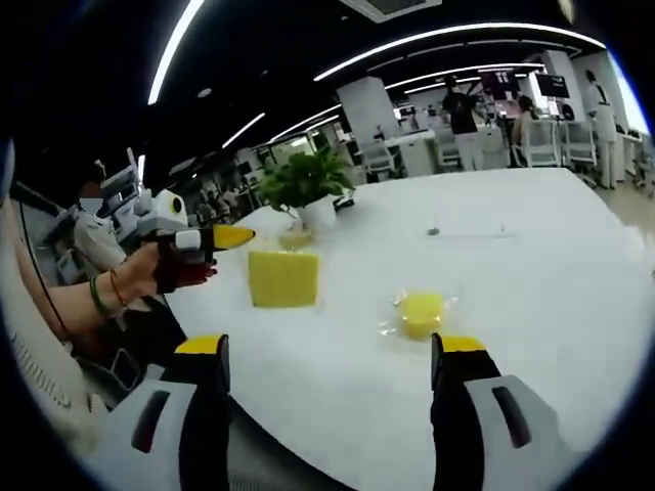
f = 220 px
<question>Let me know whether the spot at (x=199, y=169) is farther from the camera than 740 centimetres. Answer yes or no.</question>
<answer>No</answer>
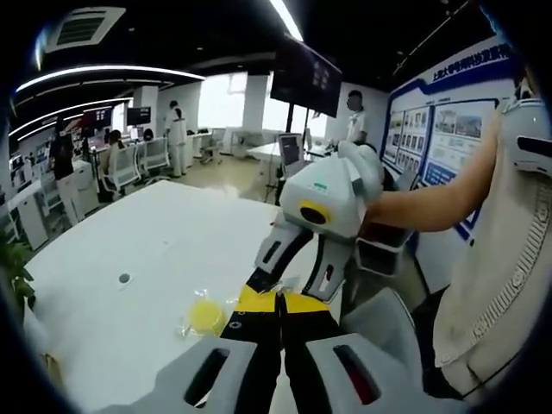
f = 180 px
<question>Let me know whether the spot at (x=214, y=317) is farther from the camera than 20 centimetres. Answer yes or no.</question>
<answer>Yes</answer>
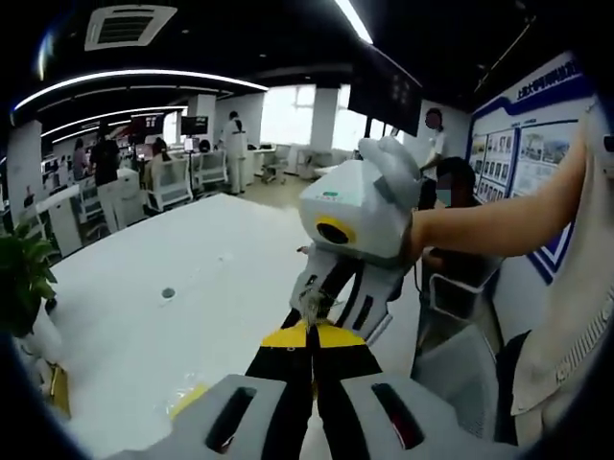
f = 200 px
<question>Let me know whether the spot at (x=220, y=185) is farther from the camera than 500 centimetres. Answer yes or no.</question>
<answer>No</answer>
